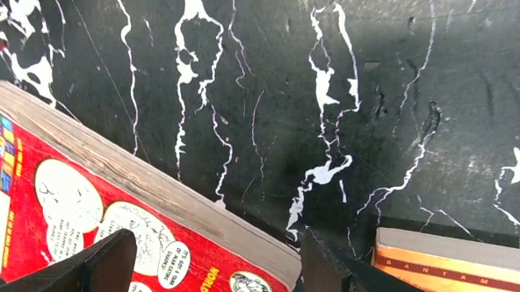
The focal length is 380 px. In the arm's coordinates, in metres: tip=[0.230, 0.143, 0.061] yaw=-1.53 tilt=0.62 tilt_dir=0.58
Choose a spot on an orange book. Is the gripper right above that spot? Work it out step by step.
Orange book: pixel (489, 277)
Spot straight below the gripper: (253, 196)
Gap right in the picture ≈ 0.104 m
Gap up in the picture ≈ -0.014 m
Picture right, in the arm's axes = (cos(yaw), sin(yaw)) = (cos(-1.53), sin(-1.53)) = (0.041, -0.999)
Picture up, in the arm's axes = (-sin(yaw), cos(yaw)) = (0.999, 0.041)
Move = gap right · picture right + gap up · picture up = 0.104 · (0.041, -0.999) + (-0.014) · (0.999, 0.041) = (-0.010, -0.104) m
Goal = tip + move = (0.230, 0.143) + (-0.010, -0.104) = (0.220, 0.039) m
Distance to move = √((-0.010)² + (-0.104)²) = 0.104 m
Lined up (within 0.02 m)? 0.104 ≥ 0.02, so no
